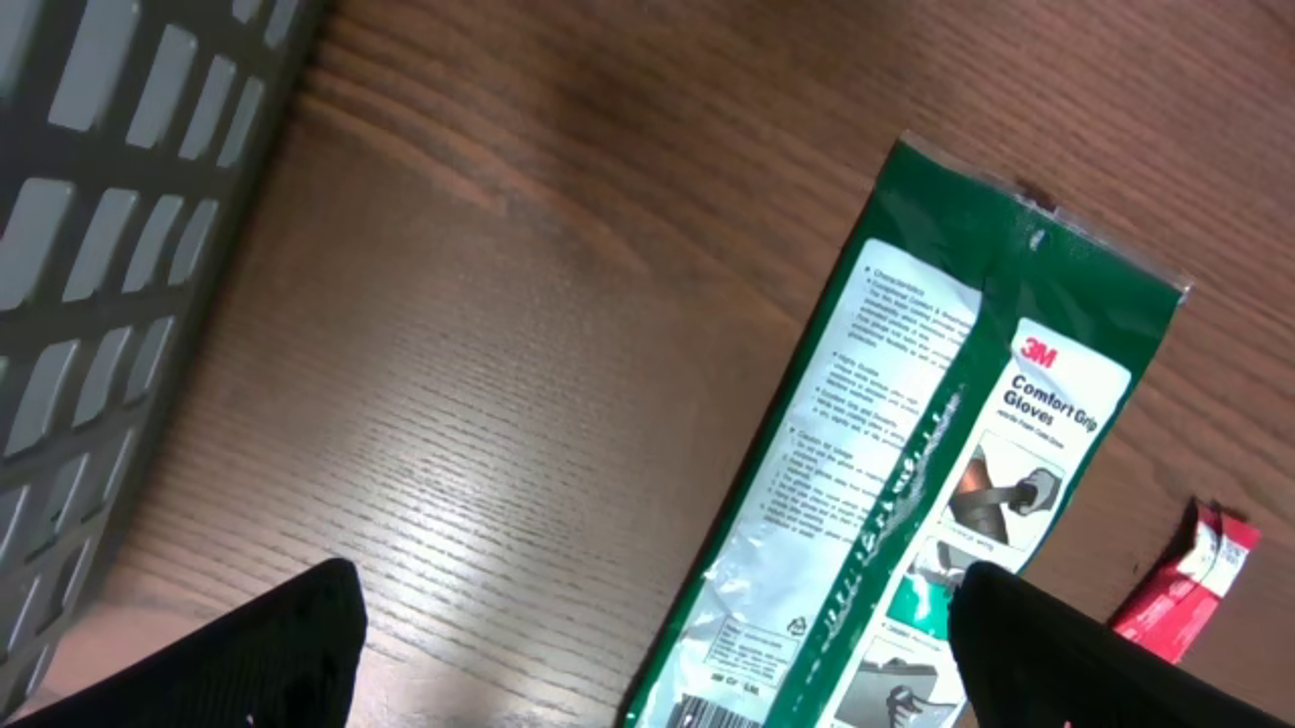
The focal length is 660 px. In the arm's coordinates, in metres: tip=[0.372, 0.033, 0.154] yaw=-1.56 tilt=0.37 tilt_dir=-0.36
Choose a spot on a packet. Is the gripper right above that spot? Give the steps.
Packet: at (986, 326)
Spot straight below the gripper: (592, 406)
Offset right in the picture ≈ 0.151 m
Offset up in the picture ≈ 0.032 m
Picture right, in the arm's axes = (cos(yaw), sin(yaw)) = (cos(-1.56), sin(-1.56)) = (0.011, -1.000)
Picture up, in the arm's axes = (-sin(yaw), cos(yaw)) = (1.000, 0.011)
Move = offset right · picture right + offset up · picture up = 0.151 · (0.011, -1.000) + 0.032 · (1.000, 0.011) = (0.034, -0.151) m
Goal = tip + move = (0.372, 0.033) + (0.034, -0.151) = (0.406, -0.118) m
Distance to move = √(0.034² + (-0.151)²) = 0.155 m
Lined up (within 0.02 m)? 0.155 ≥ 0.02, so no
